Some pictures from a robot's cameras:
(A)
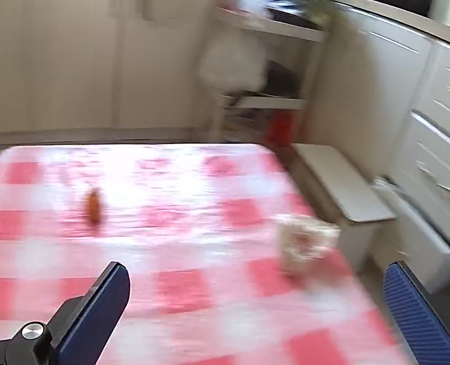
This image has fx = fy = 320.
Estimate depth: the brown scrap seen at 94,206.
39.4cm
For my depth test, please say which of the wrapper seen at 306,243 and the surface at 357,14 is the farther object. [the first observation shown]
the surface at 357,14
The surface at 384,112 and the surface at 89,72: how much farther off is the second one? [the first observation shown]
24.3cm
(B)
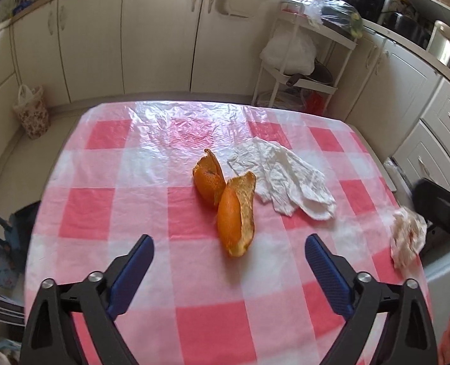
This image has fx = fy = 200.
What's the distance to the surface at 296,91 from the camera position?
99.9cm
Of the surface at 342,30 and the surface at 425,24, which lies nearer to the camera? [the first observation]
the surface at 425,24
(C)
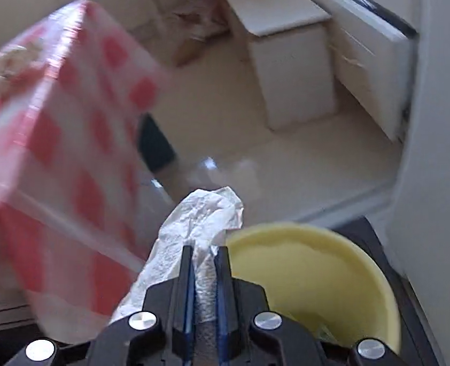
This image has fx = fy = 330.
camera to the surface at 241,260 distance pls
33.0cm
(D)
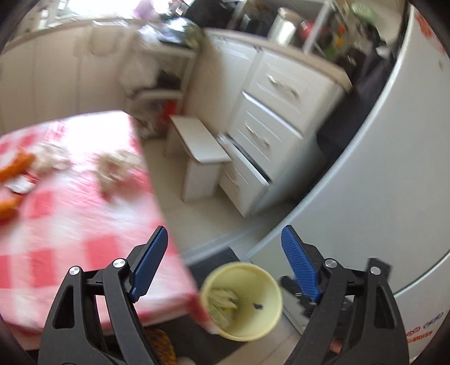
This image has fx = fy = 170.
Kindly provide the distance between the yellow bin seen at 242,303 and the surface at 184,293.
39.0cm
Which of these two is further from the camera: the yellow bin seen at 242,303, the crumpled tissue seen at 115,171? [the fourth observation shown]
the yellow bin
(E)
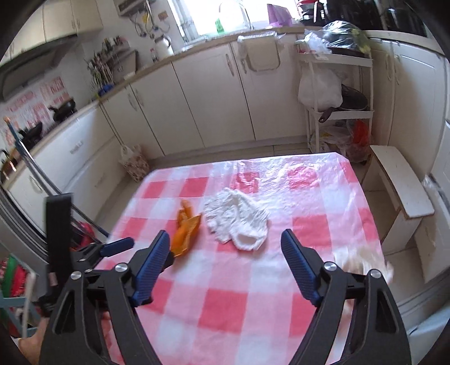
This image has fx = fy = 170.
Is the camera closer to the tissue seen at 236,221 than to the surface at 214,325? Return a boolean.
false
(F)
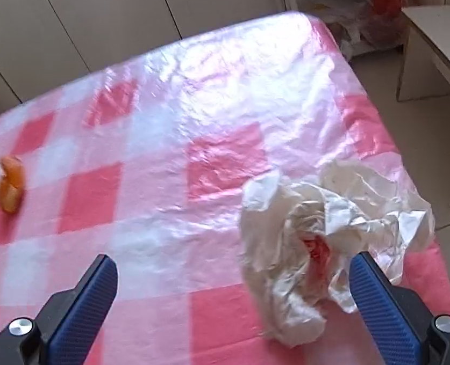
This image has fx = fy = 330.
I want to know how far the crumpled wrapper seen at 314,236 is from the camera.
13.8cm
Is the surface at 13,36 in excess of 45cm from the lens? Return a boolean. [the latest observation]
true
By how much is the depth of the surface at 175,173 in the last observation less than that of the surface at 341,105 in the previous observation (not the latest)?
39.5cm
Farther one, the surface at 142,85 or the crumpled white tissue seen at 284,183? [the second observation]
the surface at 142,85
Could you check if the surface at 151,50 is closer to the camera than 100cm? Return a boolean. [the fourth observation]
true
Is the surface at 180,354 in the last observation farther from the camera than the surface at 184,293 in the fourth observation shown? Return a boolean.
false
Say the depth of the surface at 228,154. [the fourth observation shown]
76.2cm
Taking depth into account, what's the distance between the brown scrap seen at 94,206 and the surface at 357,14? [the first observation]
100.4cm
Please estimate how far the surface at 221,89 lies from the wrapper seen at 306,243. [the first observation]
77.6cm
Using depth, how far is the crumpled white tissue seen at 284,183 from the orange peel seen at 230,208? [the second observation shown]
8.8cm
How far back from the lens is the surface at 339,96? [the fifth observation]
56.4cm
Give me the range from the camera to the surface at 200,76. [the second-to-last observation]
87.5cm
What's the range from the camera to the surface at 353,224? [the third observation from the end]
31.8cm
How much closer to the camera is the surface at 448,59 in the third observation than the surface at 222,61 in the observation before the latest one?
60.7cm
